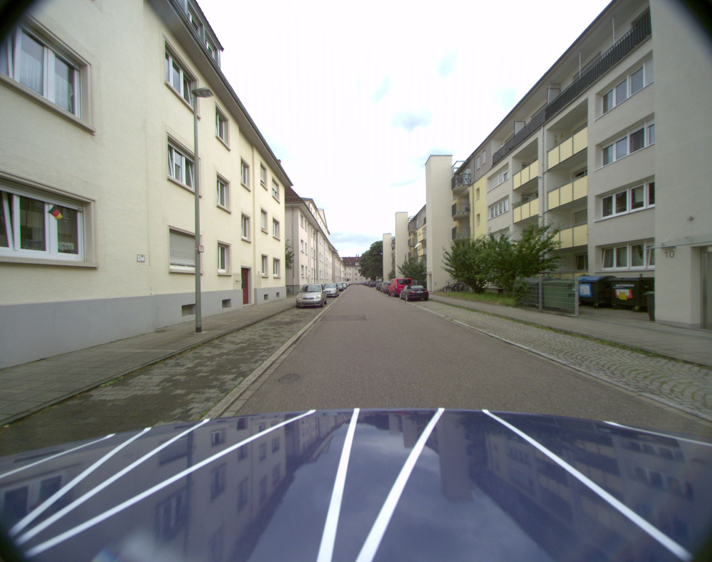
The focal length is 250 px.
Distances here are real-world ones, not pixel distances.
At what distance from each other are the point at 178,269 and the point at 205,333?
2912mm

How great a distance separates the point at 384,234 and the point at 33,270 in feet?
249

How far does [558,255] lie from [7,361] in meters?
23.8

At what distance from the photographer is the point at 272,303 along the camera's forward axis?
692 inches

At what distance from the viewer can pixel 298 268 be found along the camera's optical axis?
2842 cm

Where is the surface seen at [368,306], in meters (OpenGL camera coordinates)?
(0.72, -1.50, -16.43)

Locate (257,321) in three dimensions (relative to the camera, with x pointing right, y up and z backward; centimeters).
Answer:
(-419, -158, -1047)

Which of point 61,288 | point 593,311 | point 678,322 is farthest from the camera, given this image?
point 593,311

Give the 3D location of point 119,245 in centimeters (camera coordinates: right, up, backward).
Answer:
(-602, 97, -633)

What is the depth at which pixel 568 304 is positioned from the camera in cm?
983

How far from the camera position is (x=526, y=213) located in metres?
19.3

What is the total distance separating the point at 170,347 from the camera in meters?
6.21

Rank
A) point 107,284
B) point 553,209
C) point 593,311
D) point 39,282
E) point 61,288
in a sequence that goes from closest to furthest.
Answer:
point 39,282
point 61,288
point 107,284
point 593,311
point 553,209

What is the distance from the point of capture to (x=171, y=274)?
8.26m

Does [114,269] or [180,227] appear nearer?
[114,269]

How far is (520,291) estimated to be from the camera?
12.2 metres

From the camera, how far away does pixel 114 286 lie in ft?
20.3

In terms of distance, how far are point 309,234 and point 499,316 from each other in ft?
95.7

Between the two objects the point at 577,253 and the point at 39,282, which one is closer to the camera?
the point at 39,282

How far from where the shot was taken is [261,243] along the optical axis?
16.3 m

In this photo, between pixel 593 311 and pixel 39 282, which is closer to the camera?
pixel 39 282

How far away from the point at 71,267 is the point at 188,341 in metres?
2.87

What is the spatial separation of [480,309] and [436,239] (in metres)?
17.5
